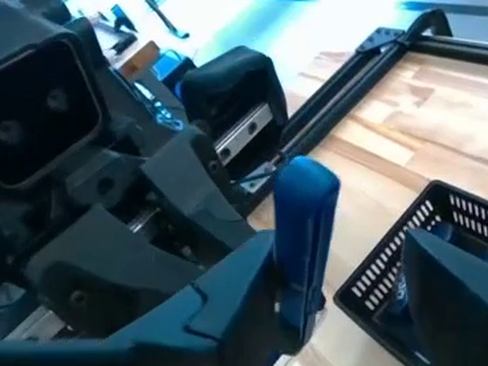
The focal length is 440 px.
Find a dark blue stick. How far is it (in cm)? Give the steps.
Location: (303, 248)
Edges: (273, 247), (328, 255)
Size in the image = √((328 - 273)² + (255 - 247)²) = 56 px
True size ≈ 1.2 cm
Distance from the camera = focal length · true size / size in the image = 440 · 1.2 / 56 = 9.4 cm
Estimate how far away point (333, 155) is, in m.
0.61
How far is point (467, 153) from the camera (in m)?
0.50
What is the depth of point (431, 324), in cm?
9.0
